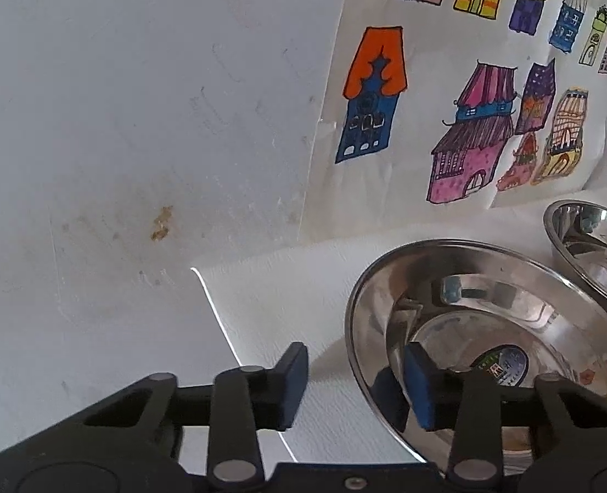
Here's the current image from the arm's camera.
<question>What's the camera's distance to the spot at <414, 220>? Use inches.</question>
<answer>11.3</answer>
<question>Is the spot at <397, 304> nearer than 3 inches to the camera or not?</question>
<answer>No.</answer>
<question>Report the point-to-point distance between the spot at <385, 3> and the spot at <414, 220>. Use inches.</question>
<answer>6.1</answer>
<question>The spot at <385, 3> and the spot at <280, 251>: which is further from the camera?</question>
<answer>spot at <280, 251></answer>
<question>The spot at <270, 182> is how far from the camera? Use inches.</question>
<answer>8.7</answer>
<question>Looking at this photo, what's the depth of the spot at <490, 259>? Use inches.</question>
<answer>8.0</answer>
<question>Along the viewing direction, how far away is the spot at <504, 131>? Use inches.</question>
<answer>11.1</answer>
